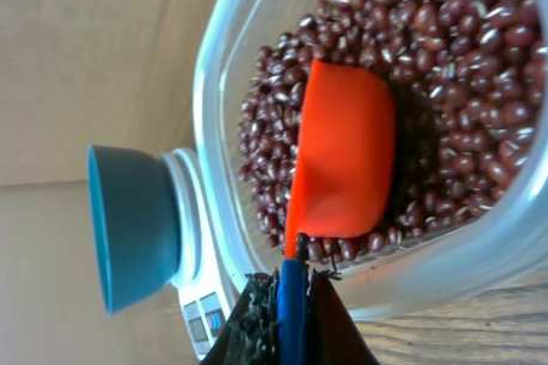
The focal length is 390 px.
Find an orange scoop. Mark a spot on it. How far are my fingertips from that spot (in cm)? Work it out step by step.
Where the fingertips would meet: pixel (301, 295), depth ~ 9.5 cm
Orange scoop: pixel (339, 193), depth ~ 11.8 cm
Ahead = object depth - fingertip depth = 11.8 - 9.5 = 2.3 cm
Right of the fingertips ~ 1.1 cm
Down from the fingertips ~ -2.2 cm
Distance = sqrt(ahead**2 + right**2 + down**2) = sqrt(2.3**2 + 1.1**2 + (-2.2)**2) = 3.4 cm
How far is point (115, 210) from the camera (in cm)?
32.5
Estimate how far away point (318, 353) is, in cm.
6.2
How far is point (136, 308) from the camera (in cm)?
84.2
